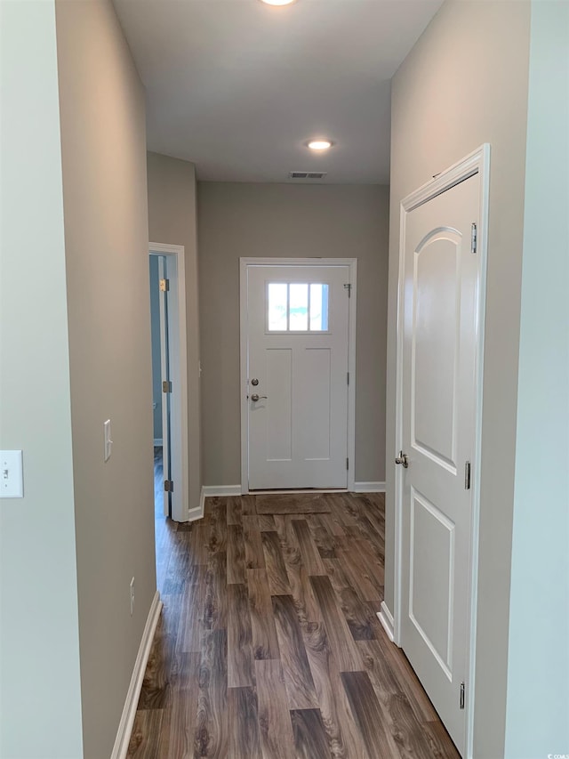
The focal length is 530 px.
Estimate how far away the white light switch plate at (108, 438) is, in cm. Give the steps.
Edges: (107, 419), (108, 460)
Physical size ≈ 13.4 cm
Apparent size = sqrt((108 - 107)^2 + (460 - 419)^2) = 41 px
Depth = focal length * physical size / apparent size = 530 * 13.4 / 41 = 173.2 cm
